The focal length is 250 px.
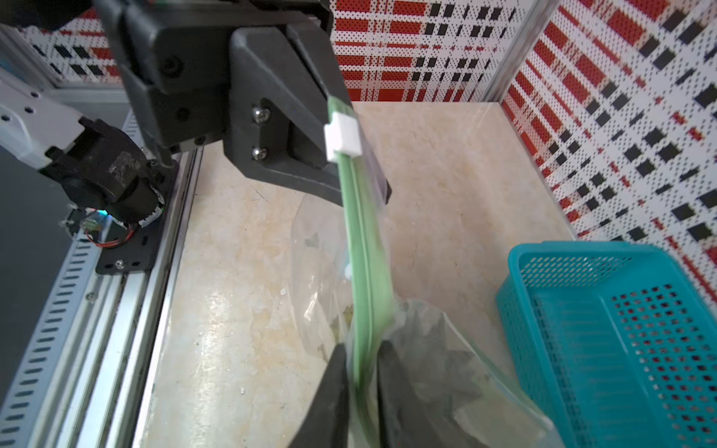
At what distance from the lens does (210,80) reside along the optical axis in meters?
0.099

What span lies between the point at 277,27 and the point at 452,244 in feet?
1.383

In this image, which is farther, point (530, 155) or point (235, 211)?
point (530, 155)

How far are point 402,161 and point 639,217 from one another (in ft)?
1.371

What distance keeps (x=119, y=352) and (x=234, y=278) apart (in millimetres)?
154

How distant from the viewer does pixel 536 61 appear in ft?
1.895

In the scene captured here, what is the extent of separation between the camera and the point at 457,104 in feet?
2.130

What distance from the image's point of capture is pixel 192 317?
0.353 meters

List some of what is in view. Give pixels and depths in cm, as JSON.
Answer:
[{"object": "little white slider", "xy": [342, 135], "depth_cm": 9.1}]

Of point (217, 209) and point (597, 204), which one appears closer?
point (217, 209)

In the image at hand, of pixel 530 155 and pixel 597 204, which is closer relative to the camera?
pixel 597 204

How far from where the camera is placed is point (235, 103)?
113 mm

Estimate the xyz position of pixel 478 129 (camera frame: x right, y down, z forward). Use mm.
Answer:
(286, -207, 612)

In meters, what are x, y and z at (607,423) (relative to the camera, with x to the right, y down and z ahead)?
(0.342, 0.264, 0.348)

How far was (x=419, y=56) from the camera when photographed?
597 mm

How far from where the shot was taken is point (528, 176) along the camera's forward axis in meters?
0.557

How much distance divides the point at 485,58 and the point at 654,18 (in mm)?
294

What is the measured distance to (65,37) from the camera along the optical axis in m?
0.474
